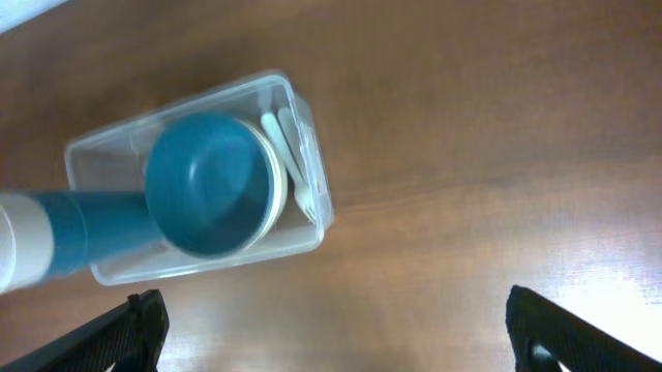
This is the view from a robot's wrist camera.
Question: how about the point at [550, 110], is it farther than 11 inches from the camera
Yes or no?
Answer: Yes

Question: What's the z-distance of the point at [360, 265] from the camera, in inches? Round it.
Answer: 17 inches

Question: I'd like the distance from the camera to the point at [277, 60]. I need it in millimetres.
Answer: 444 millimetres

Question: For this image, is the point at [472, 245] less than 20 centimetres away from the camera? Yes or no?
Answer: No

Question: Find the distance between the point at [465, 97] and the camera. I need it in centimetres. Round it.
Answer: 39 centimetres

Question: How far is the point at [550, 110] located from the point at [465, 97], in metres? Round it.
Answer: 0.09 metres

